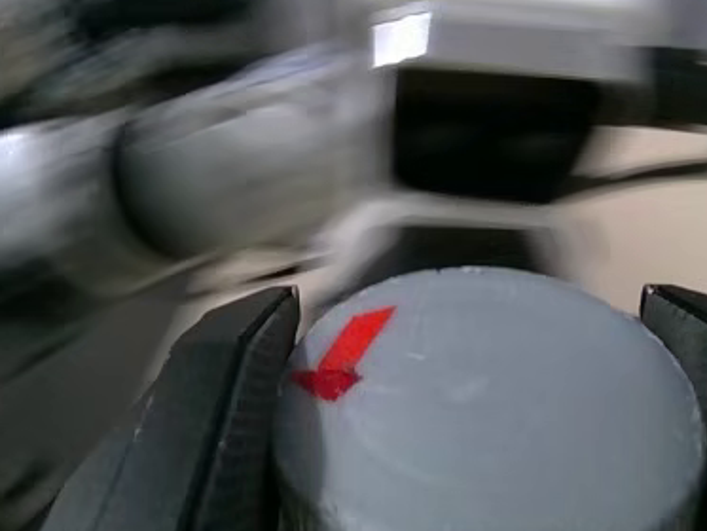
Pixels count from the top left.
### How far away does the spot at <446, 283> sit from the point where this was shot?
4 inches

### How far away does the grey lid seen at <486, 399> sit from the point where this was shot?
3 inches

### How far away does the spot at <491, 69> sit from the point where this was shot?
4 inches

